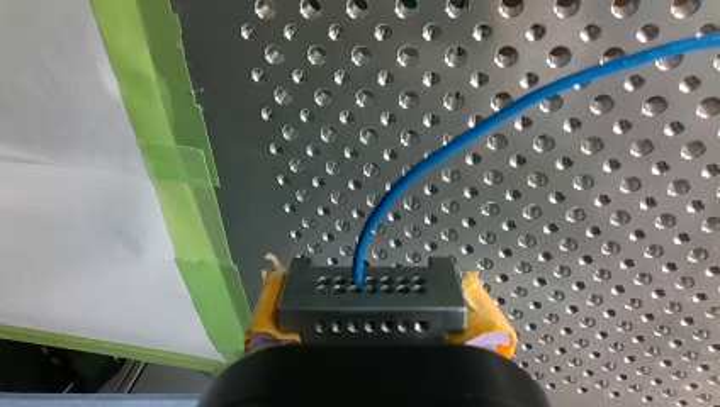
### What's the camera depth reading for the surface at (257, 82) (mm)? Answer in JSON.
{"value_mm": 242}

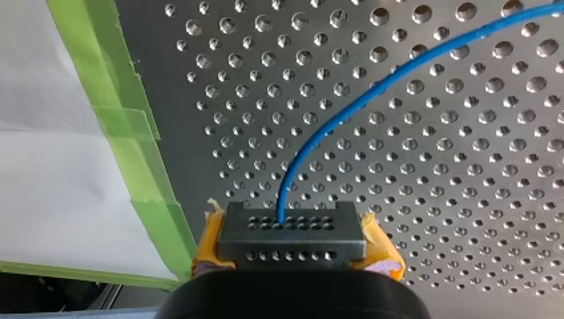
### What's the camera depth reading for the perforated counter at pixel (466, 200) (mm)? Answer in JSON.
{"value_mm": 272}

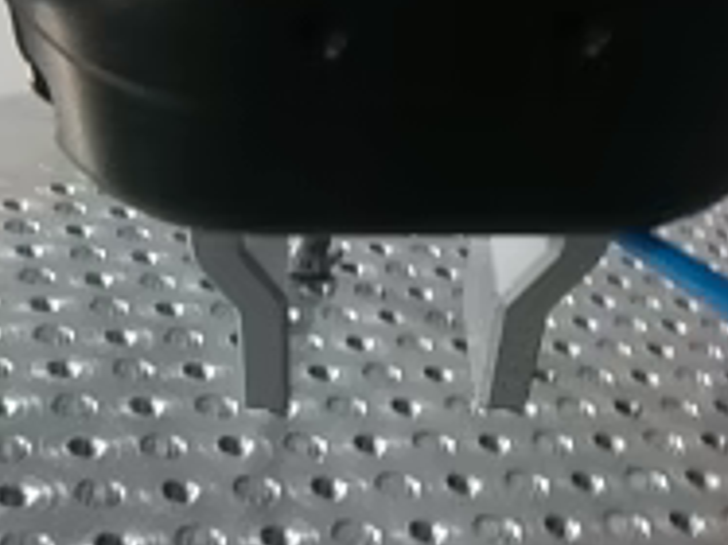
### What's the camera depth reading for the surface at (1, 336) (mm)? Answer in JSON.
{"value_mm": 240}

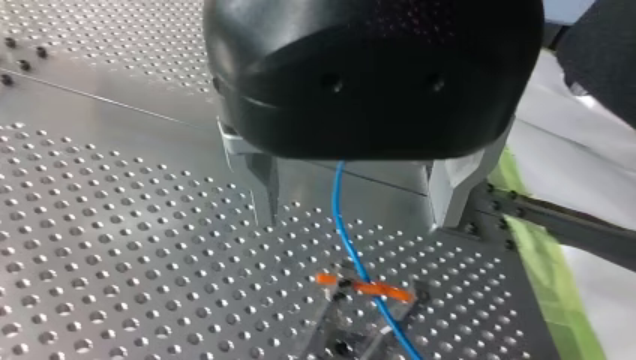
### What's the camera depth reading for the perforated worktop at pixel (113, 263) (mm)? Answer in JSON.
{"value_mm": 313}

